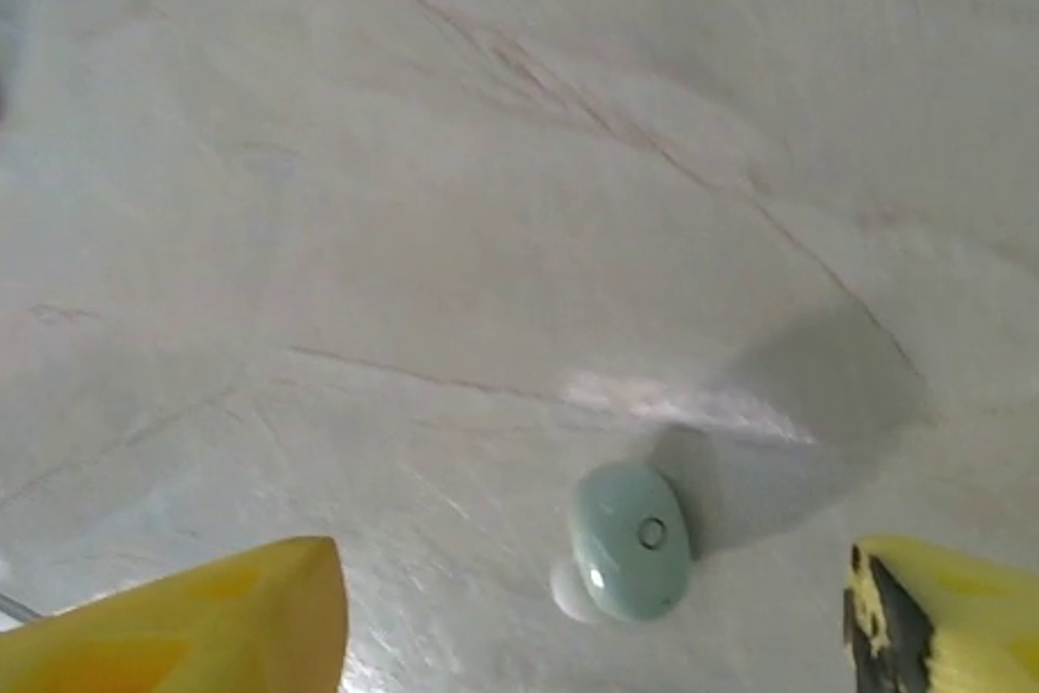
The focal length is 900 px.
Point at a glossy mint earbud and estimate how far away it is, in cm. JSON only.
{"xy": [633, 537], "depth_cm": 11.8}
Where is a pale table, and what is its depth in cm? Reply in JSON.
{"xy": [999, 39], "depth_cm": 9.4}
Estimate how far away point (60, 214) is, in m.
0.207
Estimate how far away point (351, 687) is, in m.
0.176
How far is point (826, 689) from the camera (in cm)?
11.8
